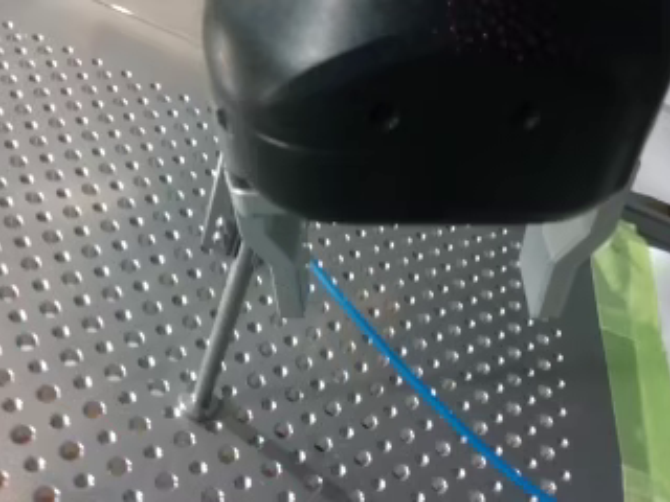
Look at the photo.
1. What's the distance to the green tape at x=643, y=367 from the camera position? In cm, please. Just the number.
40.3
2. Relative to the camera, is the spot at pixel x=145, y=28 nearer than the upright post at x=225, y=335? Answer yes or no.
no
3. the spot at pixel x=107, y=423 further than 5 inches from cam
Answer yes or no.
yes
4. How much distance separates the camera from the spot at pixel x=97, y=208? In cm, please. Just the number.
35.7
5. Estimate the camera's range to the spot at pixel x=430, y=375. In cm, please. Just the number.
34.5
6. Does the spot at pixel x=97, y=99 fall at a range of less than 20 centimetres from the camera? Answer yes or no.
no
